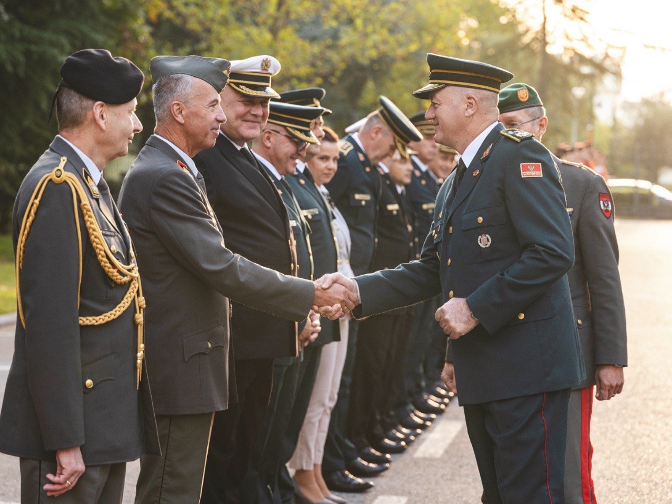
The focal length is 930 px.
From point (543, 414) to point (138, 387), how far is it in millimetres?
1385

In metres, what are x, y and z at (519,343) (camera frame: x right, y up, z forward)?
(0.65, -0.32, 3.27)

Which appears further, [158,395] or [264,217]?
[264,217]

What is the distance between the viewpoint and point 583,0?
28113 mm

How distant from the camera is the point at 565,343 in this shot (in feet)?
10.8

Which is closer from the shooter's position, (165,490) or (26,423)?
(26,423)

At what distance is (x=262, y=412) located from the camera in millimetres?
4273

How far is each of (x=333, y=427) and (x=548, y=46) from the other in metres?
25.0

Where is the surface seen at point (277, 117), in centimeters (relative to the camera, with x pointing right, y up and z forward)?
(-30, 69, 477)

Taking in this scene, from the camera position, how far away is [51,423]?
2.64 metres

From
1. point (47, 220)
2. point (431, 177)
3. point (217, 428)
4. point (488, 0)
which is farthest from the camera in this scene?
point (488, 0)

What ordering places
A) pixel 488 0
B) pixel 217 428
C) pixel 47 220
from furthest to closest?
pixel 488 0
pixel 217 428
pixel 47 220

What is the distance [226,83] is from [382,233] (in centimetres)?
308

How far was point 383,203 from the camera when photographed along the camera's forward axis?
6.67 m

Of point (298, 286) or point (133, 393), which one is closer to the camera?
point (133, 393)

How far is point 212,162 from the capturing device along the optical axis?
161 inches

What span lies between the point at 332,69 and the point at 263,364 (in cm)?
2121

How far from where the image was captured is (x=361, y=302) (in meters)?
3.96

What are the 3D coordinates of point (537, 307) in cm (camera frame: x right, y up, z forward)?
(71, -20, 329)

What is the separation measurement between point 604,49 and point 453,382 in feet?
87.4

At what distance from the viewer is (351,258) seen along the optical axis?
6132 mm

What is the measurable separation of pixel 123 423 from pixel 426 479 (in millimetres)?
3238

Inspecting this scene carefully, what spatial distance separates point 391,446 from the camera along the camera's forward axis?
6395 mm
